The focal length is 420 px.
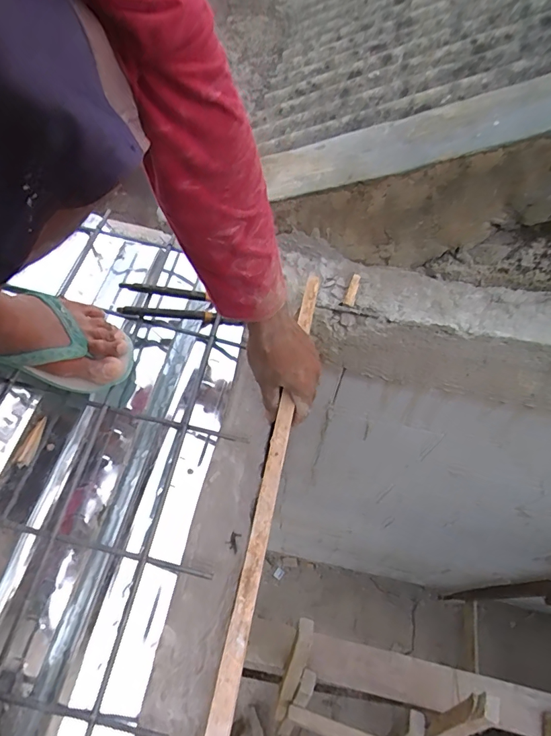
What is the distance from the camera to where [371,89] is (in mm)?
827

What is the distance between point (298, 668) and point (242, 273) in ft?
4.17

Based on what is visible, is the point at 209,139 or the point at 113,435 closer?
the point at 209,139

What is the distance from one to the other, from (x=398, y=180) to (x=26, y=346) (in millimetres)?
516

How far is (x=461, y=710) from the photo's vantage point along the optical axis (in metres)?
0.97

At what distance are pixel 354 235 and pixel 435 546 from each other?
166.0 centimetres

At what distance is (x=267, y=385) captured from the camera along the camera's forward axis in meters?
0.51

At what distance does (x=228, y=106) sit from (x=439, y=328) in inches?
18.83

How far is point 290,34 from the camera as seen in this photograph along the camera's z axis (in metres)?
1.75

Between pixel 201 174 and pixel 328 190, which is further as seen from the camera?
pixel 328 190

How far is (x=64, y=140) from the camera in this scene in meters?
0.20

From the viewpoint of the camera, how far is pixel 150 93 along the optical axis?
0.26 meters

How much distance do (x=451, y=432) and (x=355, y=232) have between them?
0.51m

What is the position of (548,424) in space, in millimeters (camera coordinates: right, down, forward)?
(517, 106, 798)

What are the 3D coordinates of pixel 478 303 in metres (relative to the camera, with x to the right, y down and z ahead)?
(0.322, -0.102, 0.668)

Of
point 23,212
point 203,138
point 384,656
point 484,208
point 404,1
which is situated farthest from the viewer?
point 384,656

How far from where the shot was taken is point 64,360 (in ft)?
1.71

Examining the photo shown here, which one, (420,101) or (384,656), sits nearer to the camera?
(420,101)

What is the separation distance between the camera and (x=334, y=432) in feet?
3.48

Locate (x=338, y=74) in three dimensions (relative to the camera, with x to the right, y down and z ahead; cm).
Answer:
(14.5, -67.7, 97.4)

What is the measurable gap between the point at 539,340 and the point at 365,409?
363 mm

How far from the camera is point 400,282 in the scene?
2.302ft

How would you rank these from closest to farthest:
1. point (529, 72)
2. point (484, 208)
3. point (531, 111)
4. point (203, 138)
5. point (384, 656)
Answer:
point (203, 138) → point (531, 111) → point (484, 208) → point (529, 72) → point (384, 656)
